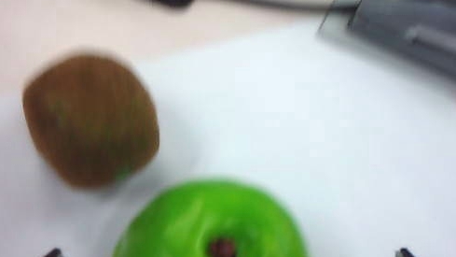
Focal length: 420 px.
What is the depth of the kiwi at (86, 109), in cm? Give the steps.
Actual size ≈ 6.5 cm
Endpoints: (61, 59), (121, 179)
Size in the image = √((121 − 61)² + (179 − 59)²) = 134 px
Distance from the camera = focal length × actual size ÷ size in the image = 420 × 6.5 ÷ 134 = 20.4 cm
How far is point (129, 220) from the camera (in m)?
0.207
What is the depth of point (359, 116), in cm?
28.7
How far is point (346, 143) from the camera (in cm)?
26.9
